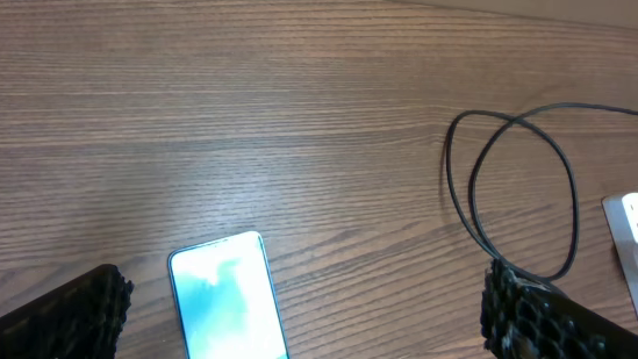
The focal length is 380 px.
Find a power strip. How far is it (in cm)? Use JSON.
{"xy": [629, 208], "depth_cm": 45.7}
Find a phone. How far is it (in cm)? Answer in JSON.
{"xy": [221, 279], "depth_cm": 30.0}
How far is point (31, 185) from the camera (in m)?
0.282
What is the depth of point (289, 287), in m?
0.325
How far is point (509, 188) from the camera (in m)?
0.433
